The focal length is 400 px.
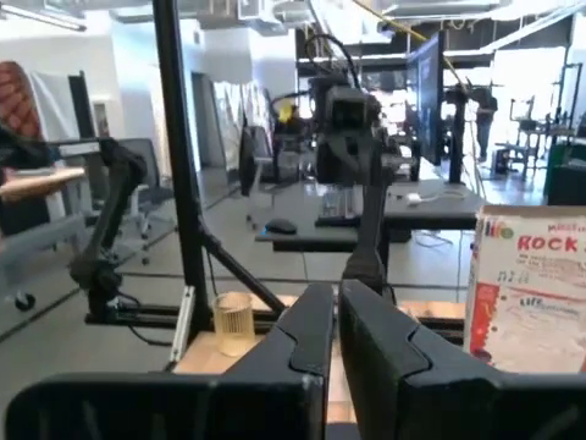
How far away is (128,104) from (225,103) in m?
1.187

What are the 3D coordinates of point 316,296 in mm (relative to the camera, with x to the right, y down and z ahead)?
(6, 18, 96)

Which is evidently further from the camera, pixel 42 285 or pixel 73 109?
pixel 73 109

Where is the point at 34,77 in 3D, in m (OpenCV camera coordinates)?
(-2.358, -1.300, 3.633)

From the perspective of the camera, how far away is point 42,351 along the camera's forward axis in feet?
7.680

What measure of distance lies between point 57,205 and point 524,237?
3.165 m

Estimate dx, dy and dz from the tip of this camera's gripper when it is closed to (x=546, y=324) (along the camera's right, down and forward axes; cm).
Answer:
(35.6, 13.3, 45.2)

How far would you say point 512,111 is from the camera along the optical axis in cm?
490.9

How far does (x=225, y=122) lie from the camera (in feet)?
17.247

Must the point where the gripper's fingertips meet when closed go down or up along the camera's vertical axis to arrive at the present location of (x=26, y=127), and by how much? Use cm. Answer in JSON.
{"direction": "up", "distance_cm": 83.9}

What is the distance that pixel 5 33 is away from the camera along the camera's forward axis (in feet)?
13.313

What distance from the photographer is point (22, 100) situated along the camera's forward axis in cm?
351.4

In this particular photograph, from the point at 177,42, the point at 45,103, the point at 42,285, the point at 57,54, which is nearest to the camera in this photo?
the point at 177,42

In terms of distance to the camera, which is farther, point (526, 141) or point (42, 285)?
point (526, 141)

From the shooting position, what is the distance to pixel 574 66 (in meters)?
4.641

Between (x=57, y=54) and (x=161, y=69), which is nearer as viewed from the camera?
(x=161, y=69)

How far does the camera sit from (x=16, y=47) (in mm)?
4039

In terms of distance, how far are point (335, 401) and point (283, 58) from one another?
522.4 centimetres

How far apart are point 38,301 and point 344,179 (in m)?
3.240

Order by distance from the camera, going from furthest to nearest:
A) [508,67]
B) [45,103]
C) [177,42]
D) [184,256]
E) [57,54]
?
[508,67], [57,54], [45,103], [184,256], [177,42]

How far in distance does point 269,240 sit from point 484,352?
803 millimetres

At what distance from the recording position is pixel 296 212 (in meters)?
1.537

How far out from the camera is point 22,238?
2.133 m

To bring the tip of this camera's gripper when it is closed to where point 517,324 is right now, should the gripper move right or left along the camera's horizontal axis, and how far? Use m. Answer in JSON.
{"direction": "right", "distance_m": 0.321}

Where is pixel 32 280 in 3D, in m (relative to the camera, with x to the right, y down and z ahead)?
(-2.167, 0.504, 3.304)

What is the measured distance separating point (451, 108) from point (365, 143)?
1.170 meters

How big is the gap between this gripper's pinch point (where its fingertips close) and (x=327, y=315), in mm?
26
